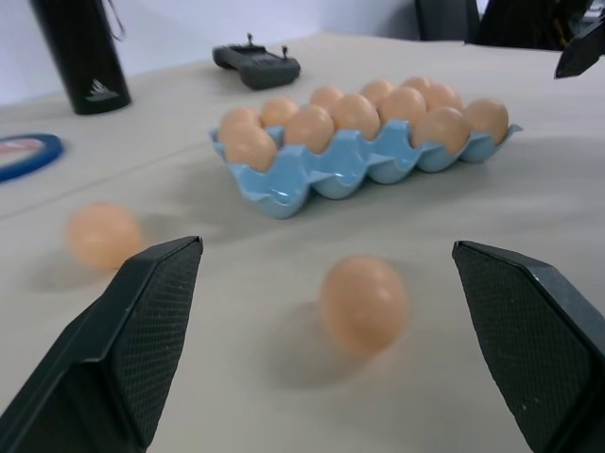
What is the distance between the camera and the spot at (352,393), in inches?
about 5.8 in
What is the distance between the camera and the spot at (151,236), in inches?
about 10.0 in
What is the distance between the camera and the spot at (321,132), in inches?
about 11.4 in
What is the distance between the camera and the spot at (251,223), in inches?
about 10.2 in
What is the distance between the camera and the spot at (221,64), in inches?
about 26.5 in
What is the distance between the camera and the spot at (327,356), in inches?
about 6.4 in
